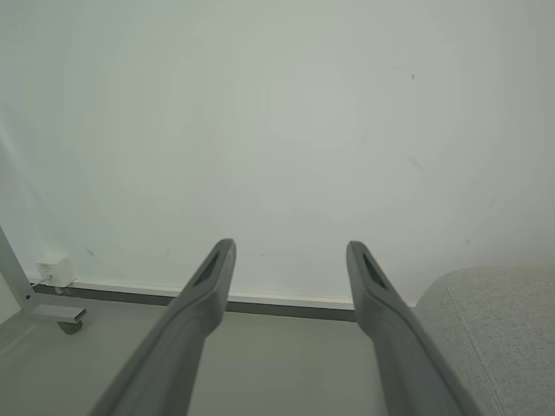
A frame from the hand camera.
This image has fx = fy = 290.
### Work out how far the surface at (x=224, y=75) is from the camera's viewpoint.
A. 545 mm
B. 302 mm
A

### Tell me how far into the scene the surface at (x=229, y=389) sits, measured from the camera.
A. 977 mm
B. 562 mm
B

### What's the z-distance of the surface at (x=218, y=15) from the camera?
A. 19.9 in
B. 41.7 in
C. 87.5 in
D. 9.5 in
A

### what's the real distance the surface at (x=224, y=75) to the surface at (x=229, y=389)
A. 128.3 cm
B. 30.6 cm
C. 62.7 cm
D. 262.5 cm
C

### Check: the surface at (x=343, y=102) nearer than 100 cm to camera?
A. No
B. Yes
B

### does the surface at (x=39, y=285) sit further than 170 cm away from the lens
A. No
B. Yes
A

